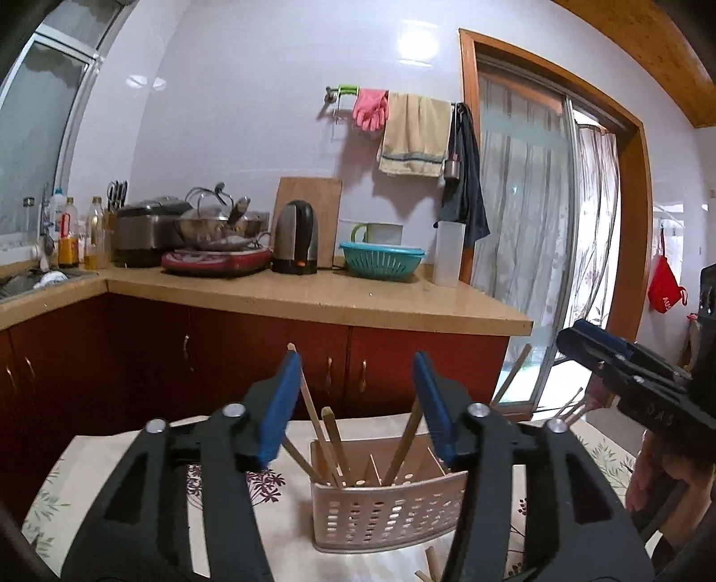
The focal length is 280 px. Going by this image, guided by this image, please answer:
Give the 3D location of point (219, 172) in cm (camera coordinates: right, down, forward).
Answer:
(-61.0, -51.8, 103.4)

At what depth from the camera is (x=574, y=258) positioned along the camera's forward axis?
1167 millimetres

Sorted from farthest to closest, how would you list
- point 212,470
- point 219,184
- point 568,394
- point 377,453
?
point 568,394, point 219,184, point 377,453, point 212,470

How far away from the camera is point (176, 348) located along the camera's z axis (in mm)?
581

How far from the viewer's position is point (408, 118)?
894 mm

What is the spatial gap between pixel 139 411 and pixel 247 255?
0.66 meters

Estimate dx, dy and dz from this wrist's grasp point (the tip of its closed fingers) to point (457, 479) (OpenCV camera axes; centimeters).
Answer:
(8.7, 13.1, 5.6)

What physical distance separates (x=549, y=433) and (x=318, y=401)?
591 mm

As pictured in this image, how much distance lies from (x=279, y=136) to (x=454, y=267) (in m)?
0.88

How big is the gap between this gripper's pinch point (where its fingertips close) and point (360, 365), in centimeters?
46.3

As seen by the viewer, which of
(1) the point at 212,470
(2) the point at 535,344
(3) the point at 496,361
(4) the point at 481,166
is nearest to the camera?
(1) the point at 212,470

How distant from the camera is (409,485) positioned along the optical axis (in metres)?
0.18

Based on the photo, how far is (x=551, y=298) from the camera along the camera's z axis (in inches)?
51.30

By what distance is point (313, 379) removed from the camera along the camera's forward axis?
0.58 m

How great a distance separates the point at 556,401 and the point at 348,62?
94.55 inches

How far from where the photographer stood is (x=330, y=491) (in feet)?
0.56

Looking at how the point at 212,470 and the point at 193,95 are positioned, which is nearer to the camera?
the point at 212,470

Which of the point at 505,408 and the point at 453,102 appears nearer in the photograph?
the point at 453,102

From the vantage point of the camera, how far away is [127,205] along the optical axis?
0.68m

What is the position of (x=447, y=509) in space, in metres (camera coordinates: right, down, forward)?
(0.092, 0.227, 0.205)

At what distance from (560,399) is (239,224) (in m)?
2.19

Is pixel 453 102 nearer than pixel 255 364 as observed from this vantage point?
No

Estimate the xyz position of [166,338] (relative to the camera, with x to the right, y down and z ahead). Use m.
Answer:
(-0.492, 0.127, 0.577)

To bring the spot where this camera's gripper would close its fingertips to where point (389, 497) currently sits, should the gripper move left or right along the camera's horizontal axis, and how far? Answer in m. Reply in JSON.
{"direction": "right", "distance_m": 0.026}

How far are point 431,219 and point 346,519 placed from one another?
1050mm

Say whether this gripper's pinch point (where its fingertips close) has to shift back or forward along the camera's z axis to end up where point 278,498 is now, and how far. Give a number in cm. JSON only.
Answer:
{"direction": "forward", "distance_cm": 14.1}

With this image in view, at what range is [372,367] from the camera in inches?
22.68
